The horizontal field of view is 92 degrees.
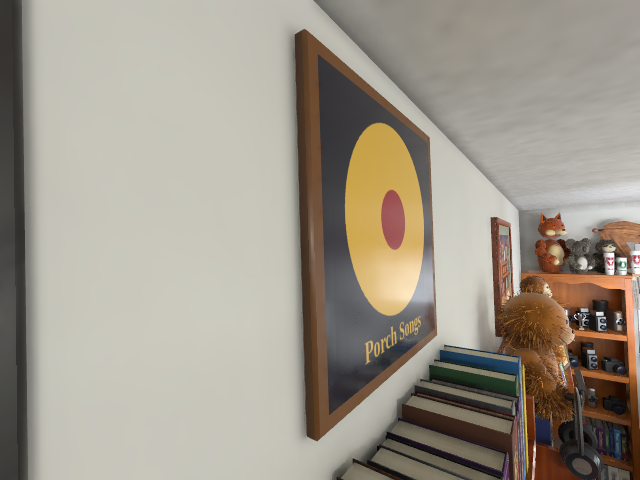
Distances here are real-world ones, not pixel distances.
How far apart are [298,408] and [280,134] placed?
10.76 inches

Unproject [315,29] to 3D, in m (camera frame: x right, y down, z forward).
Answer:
(-0.005, -0.244, 0.360)

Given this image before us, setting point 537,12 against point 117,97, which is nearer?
point 117,97

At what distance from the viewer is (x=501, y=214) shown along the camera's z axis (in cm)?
183.9

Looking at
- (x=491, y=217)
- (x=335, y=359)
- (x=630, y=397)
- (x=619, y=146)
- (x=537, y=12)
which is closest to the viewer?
(x=335, y=359)

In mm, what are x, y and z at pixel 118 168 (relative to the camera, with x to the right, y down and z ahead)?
(-122, -43, 187)

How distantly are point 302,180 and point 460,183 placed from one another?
0.794 metres

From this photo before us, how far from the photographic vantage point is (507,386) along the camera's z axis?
0.549m

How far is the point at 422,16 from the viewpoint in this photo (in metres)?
0.389

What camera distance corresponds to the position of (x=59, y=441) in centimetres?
16.0

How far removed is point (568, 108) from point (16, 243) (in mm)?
915

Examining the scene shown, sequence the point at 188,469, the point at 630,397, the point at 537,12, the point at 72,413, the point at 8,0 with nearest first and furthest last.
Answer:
the point at 8,0, the point at 72,413, the point at 188,469, the point at 537,12, the point at 630,397

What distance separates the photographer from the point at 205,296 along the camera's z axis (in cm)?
23.2

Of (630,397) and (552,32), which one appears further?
(630,397)

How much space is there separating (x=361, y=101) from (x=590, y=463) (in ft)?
3.545

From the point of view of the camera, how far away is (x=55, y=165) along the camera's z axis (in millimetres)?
163

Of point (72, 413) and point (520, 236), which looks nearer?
point (72, 413)

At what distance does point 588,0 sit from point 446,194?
47.5 centimetres

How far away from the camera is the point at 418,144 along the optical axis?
1.930 feet

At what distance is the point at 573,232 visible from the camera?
9.175 feet

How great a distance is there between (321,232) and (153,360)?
186mm

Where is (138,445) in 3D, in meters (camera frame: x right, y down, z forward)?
(-0.111, 0.126, 0.191)

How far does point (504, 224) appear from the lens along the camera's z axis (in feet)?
5.449
